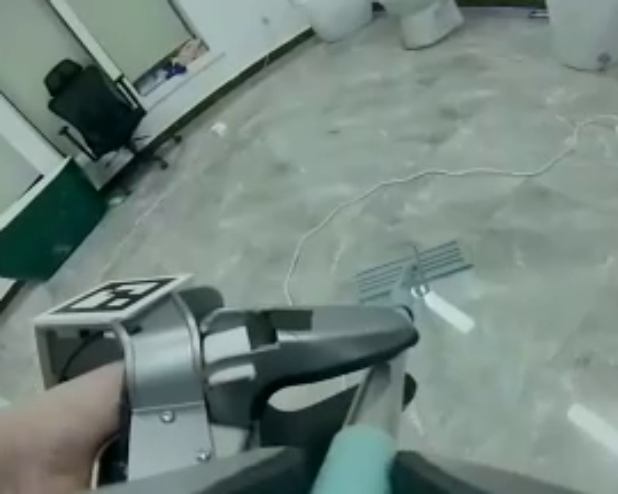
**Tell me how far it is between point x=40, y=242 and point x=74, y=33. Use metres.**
~1.76 metres.

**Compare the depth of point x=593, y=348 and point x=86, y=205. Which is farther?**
Point x=86, y=205.

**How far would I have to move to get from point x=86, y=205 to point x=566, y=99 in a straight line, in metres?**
~3.20 metres.

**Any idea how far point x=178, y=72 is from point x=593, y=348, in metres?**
~3.60 metres.

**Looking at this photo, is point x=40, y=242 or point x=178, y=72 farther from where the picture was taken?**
Point x=178, y=72.

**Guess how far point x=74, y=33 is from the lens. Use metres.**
~2.49 metres.

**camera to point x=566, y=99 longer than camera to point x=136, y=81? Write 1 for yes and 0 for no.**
0

